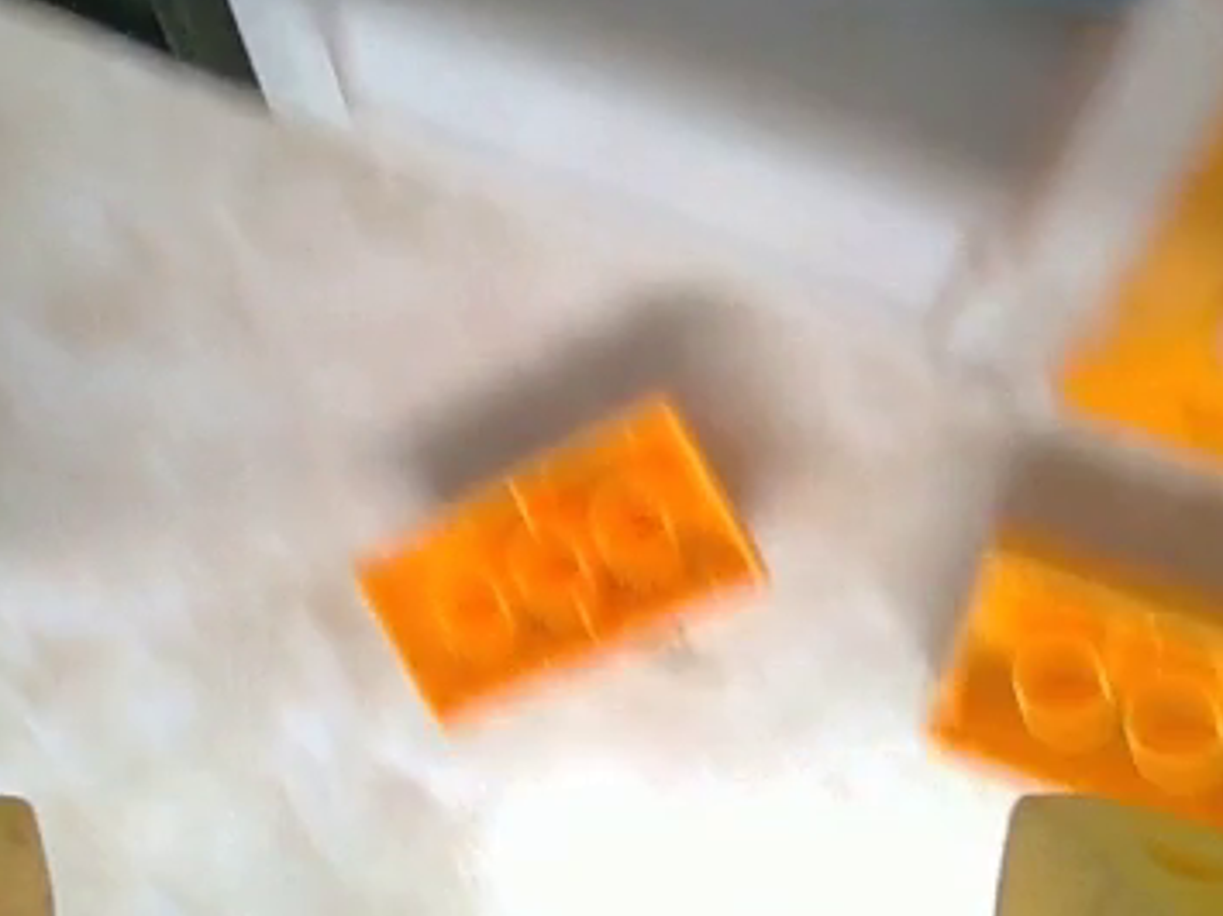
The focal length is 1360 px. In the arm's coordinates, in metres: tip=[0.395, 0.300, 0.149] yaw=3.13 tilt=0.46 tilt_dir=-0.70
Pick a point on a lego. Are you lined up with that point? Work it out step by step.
Lego: at (608, 535)
Spot straight below the gripper: (820, 435)
Offset right in the image ≈ -0.030 m
Offset up in the image ≈ -0.014 m
Image right, in the arm's axes = (cos(yaw), sin(yaw)) = (cos(3.13), sin(3.13)) = (-1.000, 0.012)
Image up, in the arm's axes = (-sin(yaw), cos(yaw)) = (-0.012, -1.000)
Move = offset right × image right + offset up × image up = -0.030 × (-1.000, 0.012) + (-0.014) × (-0.012, -1.000) = (0.030, 0.014) m
New position = tip + move = (0.395, 0.300) + (0.030, 0.014) = (0.425, 0.314) m
Distance to move = √(0.030² + 0.014²) = 0.033 m
Lined up (within 0.02 m)? 0.033 ≥ 0.02, so no
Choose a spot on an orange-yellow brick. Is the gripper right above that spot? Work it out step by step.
Orange-yellow brick: at (1138, 690)
Spot straight below the gripper: (820, 435)
Offset right in the image ≈ 0.049 m
Offset up in the image ≈ -0.029 m
Image right, in the arm's axes = (cos(yaw), sin(yaw)) = (cos(3.13), sin(3.13)) = (-1.000, 0.012)
Image up, in the arm's axes = (-sin(yaw), cos(yaw)) = (-0.012, -1.000)
Move = offset right × image right + offset up × image up = 0.049 × (-1.000, 0.012) + (-0.029) × (-0.012, -1.000) = (-0.049, 0.030) m
New position = tip + move = (0.395, 0.300) + (-0.049, 0.030) = (0.346, 0.330) m
Distance to move = √((-0.049)² + 0.030²) = 0.057 m
Lined up (within 0.02 m)? 0.057 ≥ 0.02, so no
